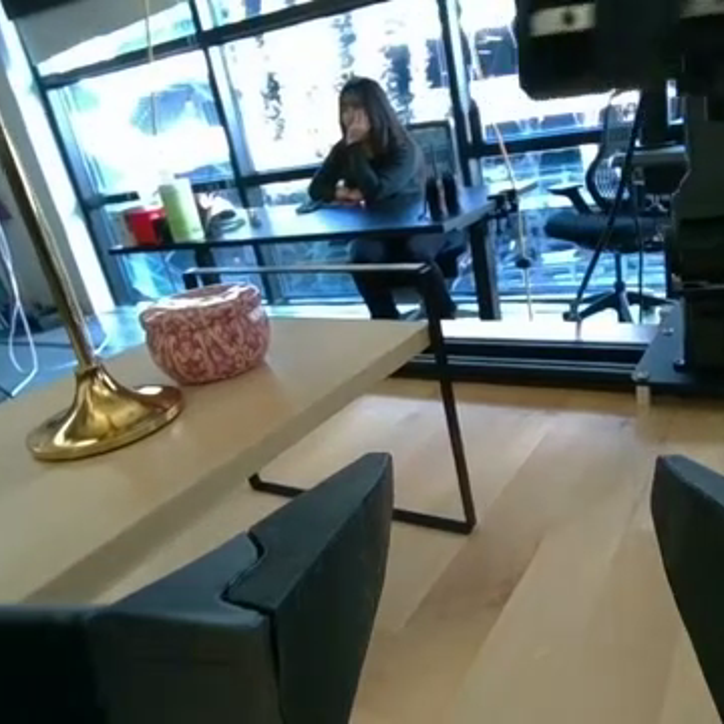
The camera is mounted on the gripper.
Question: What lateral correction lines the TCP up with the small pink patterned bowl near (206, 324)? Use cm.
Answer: left: 14

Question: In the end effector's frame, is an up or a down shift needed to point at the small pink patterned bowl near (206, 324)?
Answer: down

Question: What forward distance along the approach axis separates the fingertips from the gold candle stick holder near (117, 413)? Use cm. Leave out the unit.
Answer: 17

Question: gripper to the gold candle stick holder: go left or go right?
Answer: left

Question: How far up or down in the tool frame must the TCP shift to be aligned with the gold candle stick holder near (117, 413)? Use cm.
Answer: down: 7

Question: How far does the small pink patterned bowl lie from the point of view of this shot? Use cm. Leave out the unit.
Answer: 33

